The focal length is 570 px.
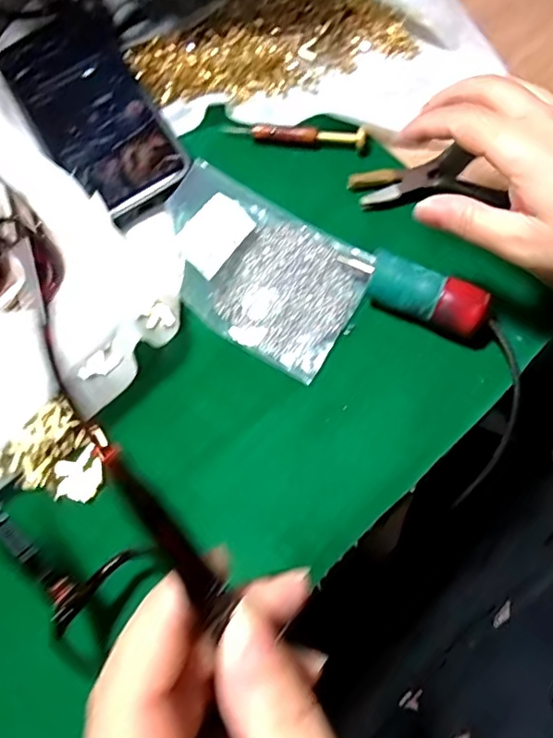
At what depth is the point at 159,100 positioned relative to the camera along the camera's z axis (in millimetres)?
400

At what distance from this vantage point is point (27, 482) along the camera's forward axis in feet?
1.00

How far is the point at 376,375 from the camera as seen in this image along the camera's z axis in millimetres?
322

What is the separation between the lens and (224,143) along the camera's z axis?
0.39 m

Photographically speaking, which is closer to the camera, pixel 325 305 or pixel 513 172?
pixel 513 172

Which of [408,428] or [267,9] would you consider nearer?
[408,428]

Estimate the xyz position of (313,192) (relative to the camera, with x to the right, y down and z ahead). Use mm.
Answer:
(26, -123, 392)

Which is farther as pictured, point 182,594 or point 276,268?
point 276,268

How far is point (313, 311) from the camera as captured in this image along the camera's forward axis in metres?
0.34

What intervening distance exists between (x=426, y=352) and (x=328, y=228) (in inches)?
4.98

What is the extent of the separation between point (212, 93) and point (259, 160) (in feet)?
0.20

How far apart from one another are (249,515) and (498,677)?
0.15 m

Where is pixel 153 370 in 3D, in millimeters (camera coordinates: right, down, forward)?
(-69, 1, 329)

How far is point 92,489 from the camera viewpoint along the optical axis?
307mm

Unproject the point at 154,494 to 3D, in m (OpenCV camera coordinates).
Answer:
(-0.063, 0.065, 0.302)

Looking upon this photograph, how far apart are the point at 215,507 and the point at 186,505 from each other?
0.01m

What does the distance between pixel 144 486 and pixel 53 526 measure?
4.9 cm

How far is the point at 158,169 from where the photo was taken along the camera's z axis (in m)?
0.35

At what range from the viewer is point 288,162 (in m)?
0.39

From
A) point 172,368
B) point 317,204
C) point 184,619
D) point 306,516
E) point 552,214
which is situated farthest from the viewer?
point 317,204

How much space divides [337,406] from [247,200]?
0.477ft

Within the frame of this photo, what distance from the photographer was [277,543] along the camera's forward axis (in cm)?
29.1

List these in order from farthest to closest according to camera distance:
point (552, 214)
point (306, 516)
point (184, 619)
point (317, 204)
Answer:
point (317, 204) → point (306, 516) → point (552, 214) → point (184, 619)
